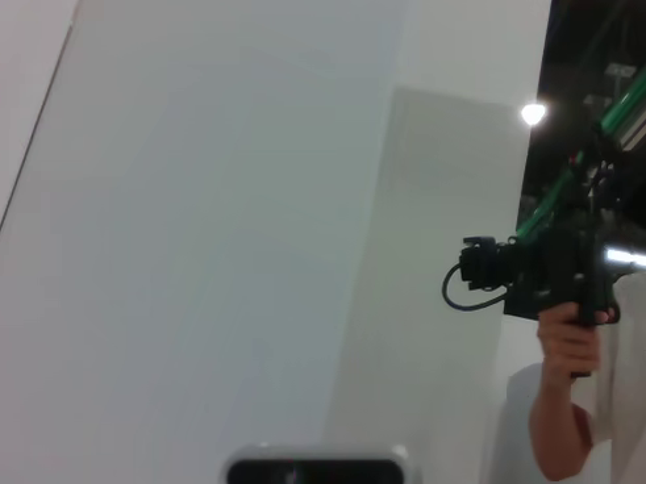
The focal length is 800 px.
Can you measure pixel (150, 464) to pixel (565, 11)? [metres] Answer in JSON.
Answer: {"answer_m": 3.861}
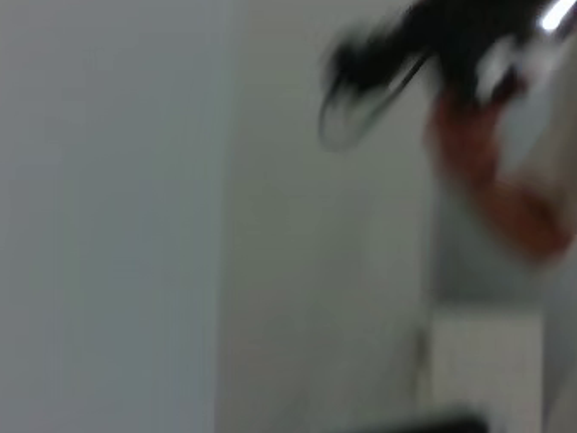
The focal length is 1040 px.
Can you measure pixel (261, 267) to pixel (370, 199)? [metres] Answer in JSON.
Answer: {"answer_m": 0.227}
